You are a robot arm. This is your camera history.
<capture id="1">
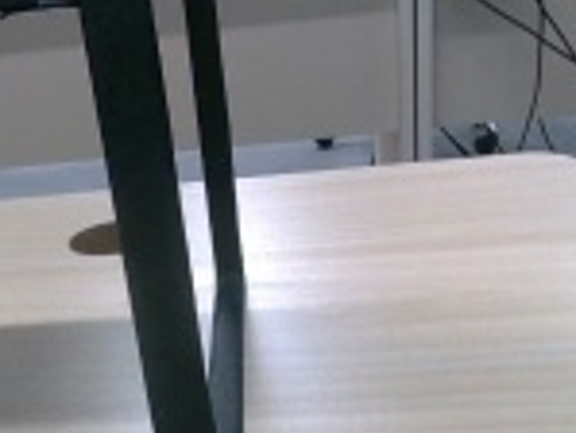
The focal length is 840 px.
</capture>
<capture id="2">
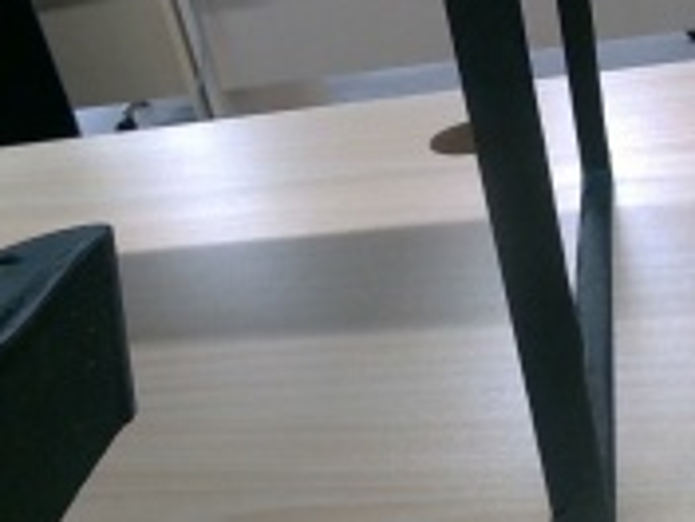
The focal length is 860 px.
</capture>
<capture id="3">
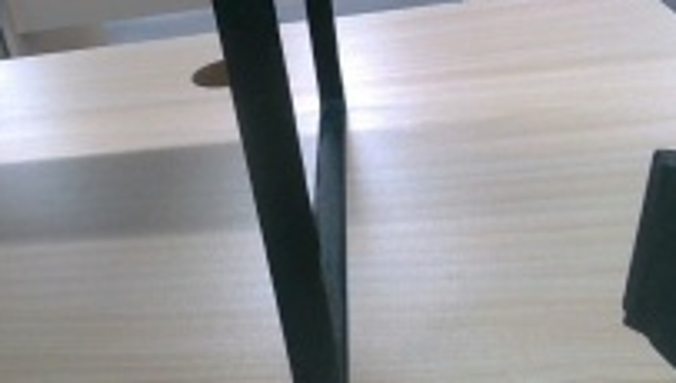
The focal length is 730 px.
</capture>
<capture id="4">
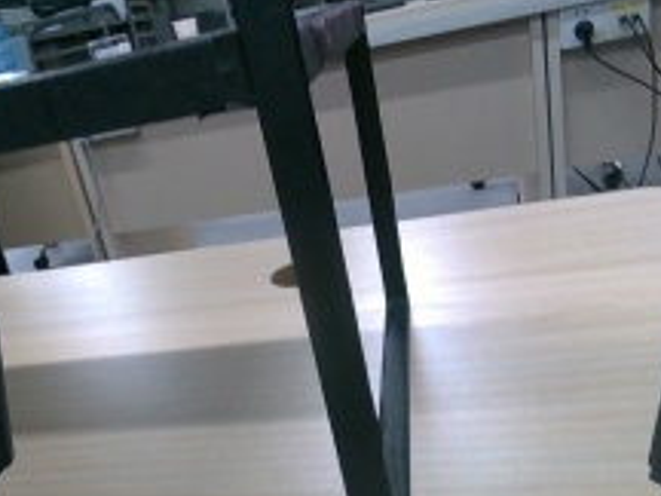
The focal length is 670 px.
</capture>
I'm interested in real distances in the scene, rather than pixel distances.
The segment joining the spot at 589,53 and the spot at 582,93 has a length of 0.3 feet.
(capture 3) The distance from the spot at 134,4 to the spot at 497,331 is 5.3 feet.
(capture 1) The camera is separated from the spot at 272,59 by 5.4 feet.
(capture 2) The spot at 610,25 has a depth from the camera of 5.2 feet.
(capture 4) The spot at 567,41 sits 5.0 feet from the camera.
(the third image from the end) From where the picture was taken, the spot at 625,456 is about 0.7 feet away.
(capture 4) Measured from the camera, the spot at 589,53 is 5.1 feet away.
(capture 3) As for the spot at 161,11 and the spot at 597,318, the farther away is the spot at 161,11.
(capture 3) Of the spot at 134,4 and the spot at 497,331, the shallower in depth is the spot at 497,331.
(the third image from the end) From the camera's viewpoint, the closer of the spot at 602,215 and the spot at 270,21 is the spot at 602,215.
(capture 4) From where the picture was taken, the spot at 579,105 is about 5.2 feet away.
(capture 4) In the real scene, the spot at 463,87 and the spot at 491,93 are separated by 0.2 feet, point to point.
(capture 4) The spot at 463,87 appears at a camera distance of 5.3 feet.
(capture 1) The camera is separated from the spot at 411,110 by 5.6 feet.
